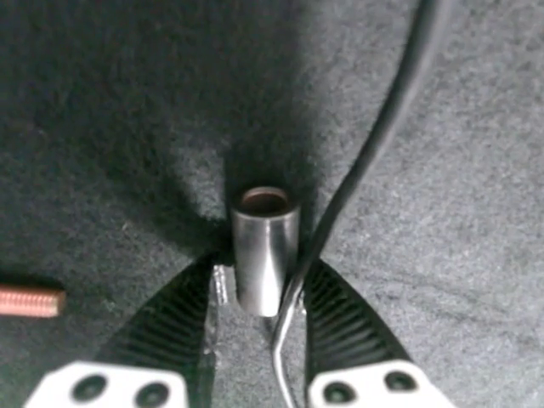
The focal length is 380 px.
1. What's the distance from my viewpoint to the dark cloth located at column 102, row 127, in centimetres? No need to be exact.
12 cm
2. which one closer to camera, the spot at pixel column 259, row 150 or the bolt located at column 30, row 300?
the spot at pixel column 259, row 150
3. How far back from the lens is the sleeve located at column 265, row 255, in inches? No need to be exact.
5 in
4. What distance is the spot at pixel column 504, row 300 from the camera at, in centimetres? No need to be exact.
15 cm
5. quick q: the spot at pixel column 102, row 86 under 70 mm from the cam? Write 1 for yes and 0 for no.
0
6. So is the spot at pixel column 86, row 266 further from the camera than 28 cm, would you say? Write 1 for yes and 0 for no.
0
